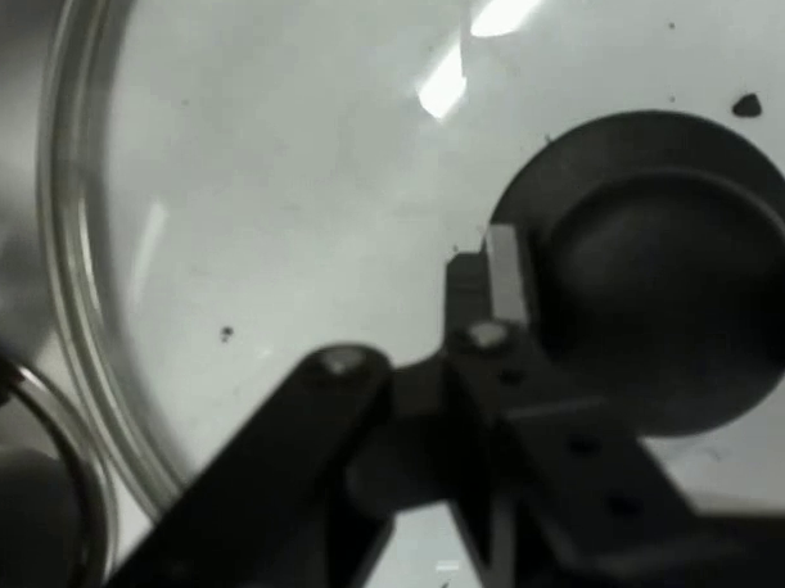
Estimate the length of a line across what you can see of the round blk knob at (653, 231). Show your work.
True span ≈ 5.3 cm
Edges: (611, 115), (724, 424)
Span in the image = √((724 - 611)² + (424 - 115)²) = 329 px
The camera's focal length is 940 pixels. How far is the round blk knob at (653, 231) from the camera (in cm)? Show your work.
Depth = focal length × true span / span in the image = 940 × 5.3 / 329 = 15.1 cm
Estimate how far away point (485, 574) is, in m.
0.119
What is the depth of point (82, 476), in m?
0.236
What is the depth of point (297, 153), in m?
0.210
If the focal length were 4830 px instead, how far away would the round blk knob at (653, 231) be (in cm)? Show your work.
Depth = focal length × true span / span in the image = 4830 × 5.3 / 329 = 77.8 cm
